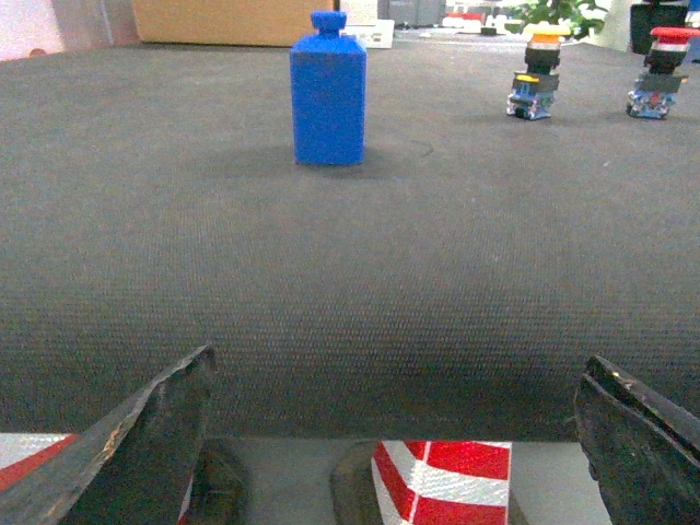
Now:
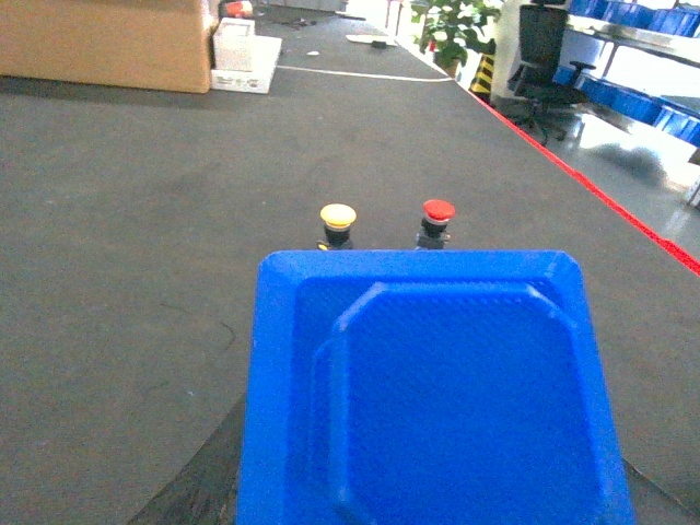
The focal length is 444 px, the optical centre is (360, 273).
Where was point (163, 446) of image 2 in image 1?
[378, 209]
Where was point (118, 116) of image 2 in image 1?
[250, 55]
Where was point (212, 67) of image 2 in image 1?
hidden
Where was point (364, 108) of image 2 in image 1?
[496, 55]
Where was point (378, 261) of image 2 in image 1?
moved
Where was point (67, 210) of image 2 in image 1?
[213, 89]
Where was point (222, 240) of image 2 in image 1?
[384, 103]
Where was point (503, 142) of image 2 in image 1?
hidden
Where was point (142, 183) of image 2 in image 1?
[285, 79]
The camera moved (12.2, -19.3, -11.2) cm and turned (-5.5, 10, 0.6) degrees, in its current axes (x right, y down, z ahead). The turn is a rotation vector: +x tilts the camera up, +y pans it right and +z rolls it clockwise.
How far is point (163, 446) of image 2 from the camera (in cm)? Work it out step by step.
Same point in image 1: (378, 209)
Lens distortion: small
Without the rotation = (378, 209) rotated by (5.5, -10, -0.6) degrees = (299, 164)
Parallax in y = 164 − 446 = -282 px
Pixels from centre = 164 − 273 = -109 px
Depth = (focal length × move down − pixels from centre × move ahead) ÷ parallax = (444 × (-19.3) − (-109) × (-11.2)) ÷ (-282) = (-8569.2 − 1220.8) ÷ (-282) = -9790 ÷ (-282) = 34.7 cm
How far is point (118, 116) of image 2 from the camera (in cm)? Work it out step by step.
Same point in image 1: (250, 55)
Lens distortion: small
Without the rotation = (250, 55) rotated by (5.5, -10, -0.6) degrees = (151, -16)
Parallax in y = -16 − 116 = -132 px
Pixels from centre = -16 − 273 = -289 px
Depth = (focal length × move down − pixels from centre × move ahead) ÷ parallax = (444 × (-19.3) − (-289) × (-11.2)) ÷ (-132) = (-8569.2 − 3236.8) ÷ (-132) = -11806 ÷ (-132) = 89.4 cm
